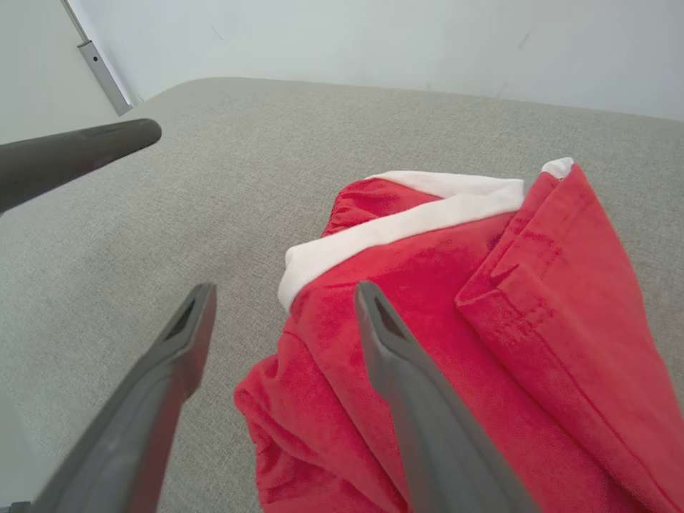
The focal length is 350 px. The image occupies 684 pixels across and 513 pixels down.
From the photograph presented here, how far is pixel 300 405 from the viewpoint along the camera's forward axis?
0.418 feet

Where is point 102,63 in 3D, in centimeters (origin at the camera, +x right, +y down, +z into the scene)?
(-67.6, -55.1, 88.9)

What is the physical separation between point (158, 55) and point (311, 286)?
96.4 centimetres

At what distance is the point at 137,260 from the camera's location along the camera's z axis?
9.98 inches

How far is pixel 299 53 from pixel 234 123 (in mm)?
327

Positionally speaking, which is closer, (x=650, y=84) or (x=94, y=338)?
(x=94, y=338)

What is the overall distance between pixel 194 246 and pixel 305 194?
0.092 meters

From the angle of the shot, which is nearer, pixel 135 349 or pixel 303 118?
pixel 135 349

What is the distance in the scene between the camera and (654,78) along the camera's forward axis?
41.2cm

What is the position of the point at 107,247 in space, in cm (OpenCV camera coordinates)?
(-19.8, -0.7, 27.2)

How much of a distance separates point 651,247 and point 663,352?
0.211 ft

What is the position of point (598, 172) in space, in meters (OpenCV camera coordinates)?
(0.168, -0.056, 0.248)

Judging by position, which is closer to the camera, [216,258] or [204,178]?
[216,258]

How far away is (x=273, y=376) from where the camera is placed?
5.39 inches

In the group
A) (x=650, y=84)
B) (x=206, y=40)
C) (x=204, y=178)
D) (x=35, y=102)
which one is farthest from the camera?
(x=35, y=102)

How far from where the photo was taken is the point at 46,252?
29.0 cm

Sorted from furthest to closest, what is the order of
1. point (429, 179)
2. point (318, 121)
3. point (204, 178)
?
point (318, 121) > point (204, 178) > point (429, 179)

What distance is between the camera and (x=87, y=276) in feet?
0.844

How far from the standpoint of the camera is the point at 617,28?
0.399 m

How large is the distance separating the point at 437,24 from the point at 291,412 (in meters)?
0.536

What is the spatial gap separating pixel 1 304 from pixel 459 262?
36.8 centimetres

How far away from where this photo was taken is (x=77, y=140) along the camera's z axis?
12.5cm

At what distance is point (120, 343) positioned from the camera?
21.4 cm
